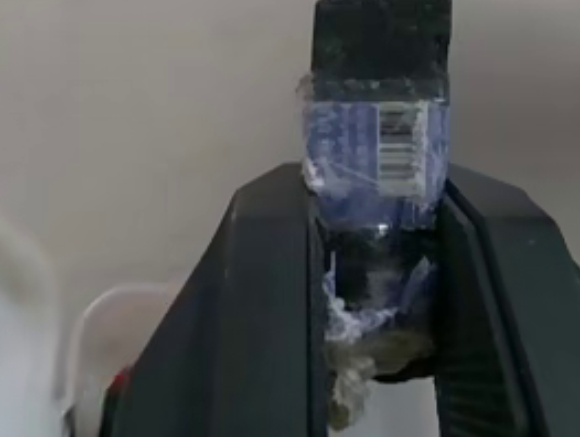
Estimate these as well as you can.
At what distance from the camera does the dark-capped marker at (x=376, y=107) appear? Round it. Use a full sentence.

The z-distance from the camera to the dark-capped marker at (x=376, y=107) is 9 centimeters.

At what distance from the camera does the spot at (x=556, y=321) appear? Round it. Use a full sentence.

The z-distance from the camera to the spot at (x=556, y=321) is 7 centimeters.

At what distance from the camera does the spot at (x=179, y=305) appear? Round it. Use a full sentence.

The z-distance from the camera to the spot at (x=179, y=305) is 7 centimeters.

At what distance from the camera does the spot at (x=239, y=246) appear? Round it. Use a full sentence.

The z-distance from the camera to the spot at (x=239, y=246) is 8 centimeters.

At what distance from the camera does the spot at (x=327, y=27) appear? Round it. Use a full sentence.

The z-distance from the camera to the spot at (x=327, y=27) is 10 centimeters.

At what distance from the camera does the spot at (x=380, y=378) appear? Round it. Use a full sentence.

The z-distance from the camera to the spot at (x=380, y=378) is 9 centimeters.

